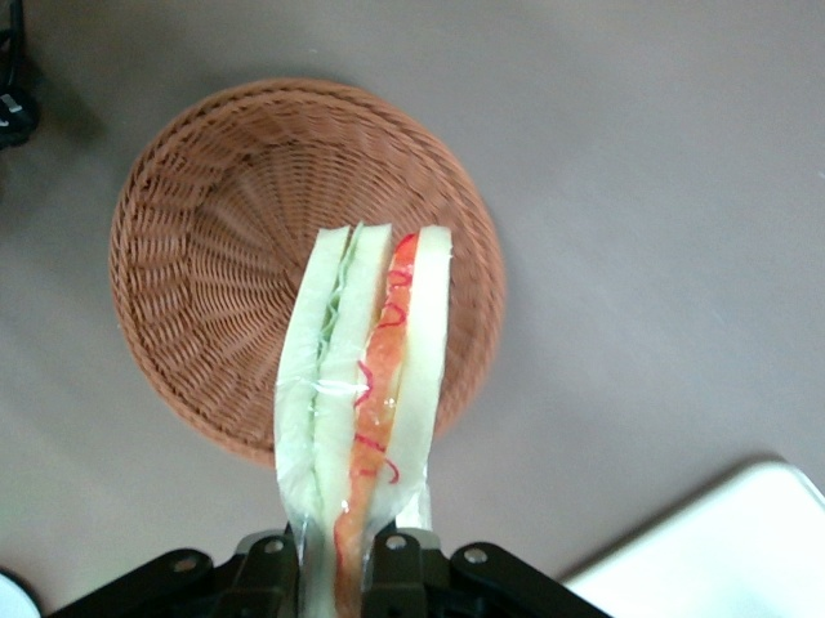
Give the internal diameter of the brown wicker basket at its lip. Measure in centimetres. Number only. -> 26.7
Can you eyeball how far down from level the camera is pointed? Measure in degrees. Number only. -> 74
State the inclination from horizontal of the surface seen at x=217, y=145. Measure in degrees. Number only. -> 66
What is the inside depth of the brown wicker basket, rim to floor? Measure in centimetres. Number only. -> 5.0
